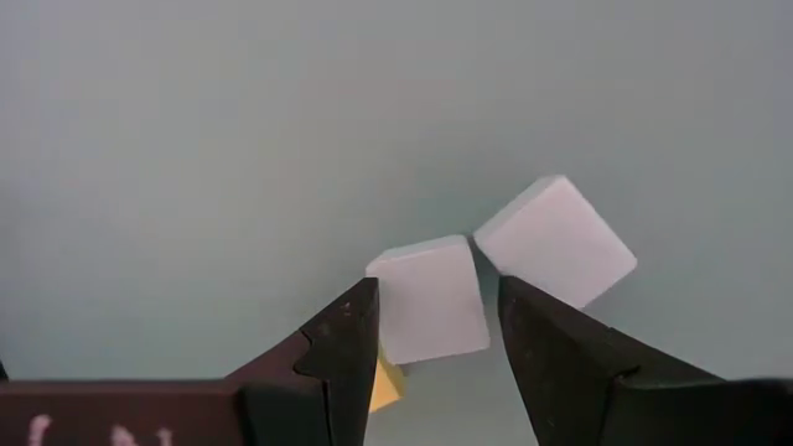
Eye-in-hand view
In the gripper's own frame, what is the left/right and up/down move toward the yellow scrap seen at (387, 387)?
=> The offset is 1.4 cm left and 3.5 cm down.
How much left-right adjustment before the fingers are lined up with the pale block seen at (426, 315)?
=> 0.3 cm left, approximately.
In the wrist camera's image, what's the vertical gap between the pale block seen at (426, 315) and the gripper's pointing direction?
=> Target offset 0.6 cm down.
